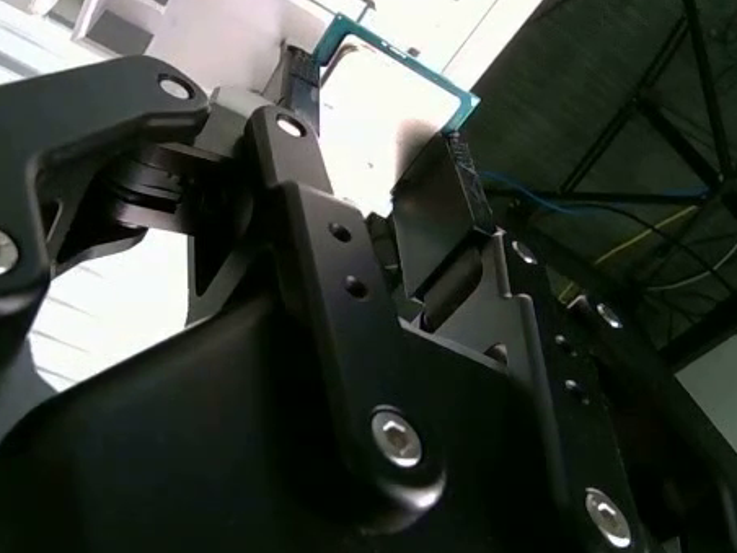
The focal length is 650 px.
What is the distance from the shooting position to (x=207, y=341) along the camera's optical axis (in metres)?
0.076

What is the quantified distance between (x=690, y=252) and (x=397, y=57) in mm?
1531

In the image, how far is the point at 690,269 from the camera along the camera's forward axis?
61.85 inches

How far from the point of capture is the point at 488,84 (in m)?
1.248

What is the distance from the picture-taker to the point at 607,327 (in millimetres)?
125

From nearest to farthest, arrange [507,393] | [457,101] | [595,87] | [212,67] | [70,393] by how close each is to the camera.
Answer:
[70,393], [507,393], [457,101], [212,67], [595,87]

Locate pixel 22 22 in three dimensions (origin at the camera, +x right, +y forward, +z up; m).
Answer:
(-0.183, 0.322, 0.135)

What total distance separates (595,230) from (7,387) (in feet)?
4.936

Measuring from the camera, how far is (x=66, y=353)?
0.482 m

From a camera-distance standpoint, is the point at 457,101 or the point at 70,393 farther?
the point at 457,101

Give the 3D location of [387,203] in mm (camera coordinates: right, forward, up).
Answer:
(5, 166, 19)

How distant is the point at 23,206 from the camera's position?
7.0cm

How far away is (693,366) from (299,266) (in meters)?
1.454

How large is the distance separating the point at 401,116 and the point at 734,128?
4.689 feet

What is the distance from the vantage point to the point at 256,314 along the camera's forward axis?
0.272 feet

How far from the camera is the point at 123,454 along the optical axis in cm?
5.9

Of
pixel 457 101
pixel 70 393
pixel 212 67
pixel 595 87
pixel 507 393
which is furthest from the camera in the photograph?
pixel 595 87

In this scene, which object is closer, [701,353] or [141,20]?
[141,20]

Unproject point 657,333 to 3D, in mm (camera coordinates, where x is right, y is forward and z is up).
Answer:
(700, 1624, -137)

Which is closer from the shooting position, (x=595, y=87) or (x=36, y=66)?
(x=36, y=66)

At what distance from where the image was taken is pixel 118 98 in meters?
0.096

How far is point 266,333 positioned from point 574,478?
1.60 inches
